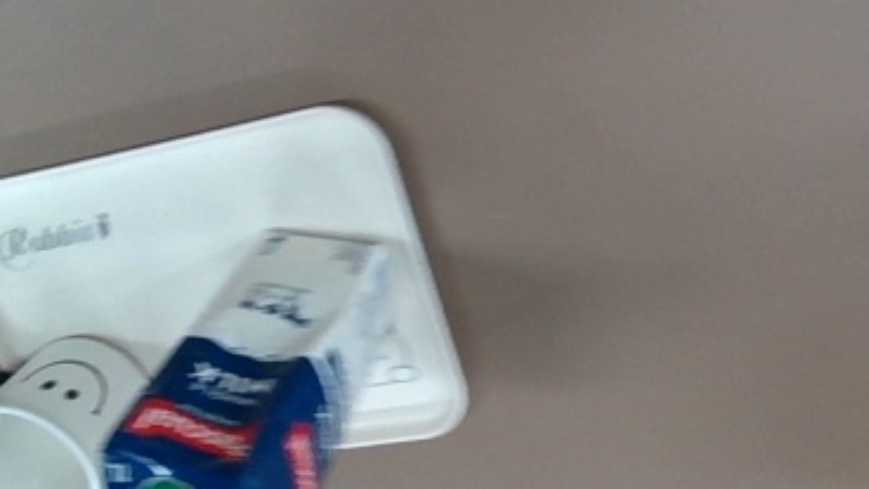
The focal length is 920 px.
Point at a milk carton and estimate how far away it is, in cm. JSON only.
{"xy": [220, 457], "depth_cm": 37.4}
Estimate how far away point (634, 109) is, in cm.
47.8
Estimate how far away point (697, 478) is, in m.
0.573
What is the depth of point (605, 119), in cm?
48.2
